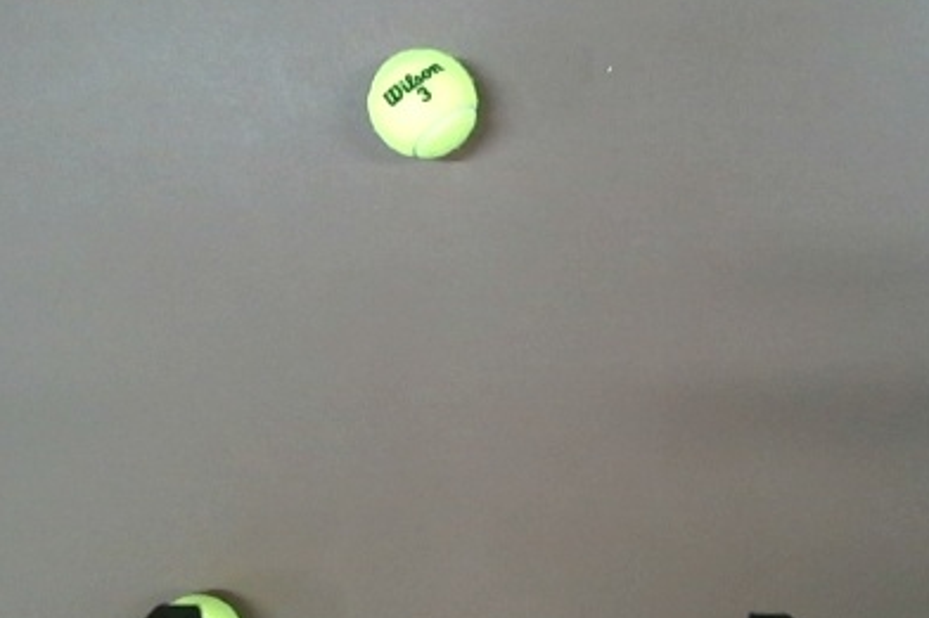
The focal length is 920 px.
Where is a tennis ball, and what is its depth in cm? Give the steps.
Position in the image: (423, 95)
Opposite edges: (368, 104), (477, 104)
Size in pixels = 477 - 368 = 109 px
Real size ≈ 6.8 cm
Distance from the camera = focal length · real size / size in pixels = 920 · 6.8 / 109 = 57.4 cm
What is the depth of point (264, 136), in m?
0.630
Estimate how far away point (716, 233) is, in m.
0.627
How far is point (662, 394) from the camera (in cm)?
64.9
